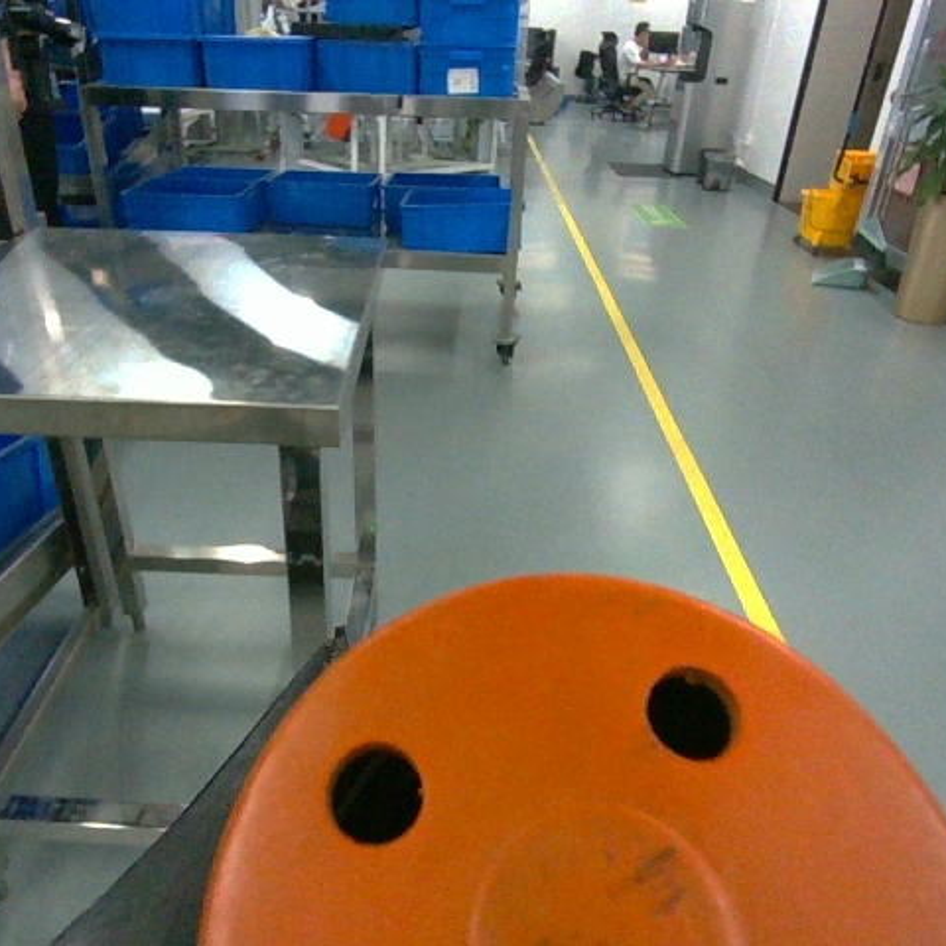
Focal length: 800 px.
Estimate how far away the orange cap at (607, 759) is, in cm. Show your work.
Physical size: about 5.7 cm
Edges: (259, 759), (907, 759)
Apparent size = 907 - 259 = 648 px
Distance from the camera = focal length * physical size / apparent size = 800 * 5.7 / 648 = 7.0 cm
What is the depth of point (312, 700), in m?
0.077
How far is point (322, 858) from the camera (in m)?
0.068
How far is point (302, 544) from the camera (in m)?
0.770
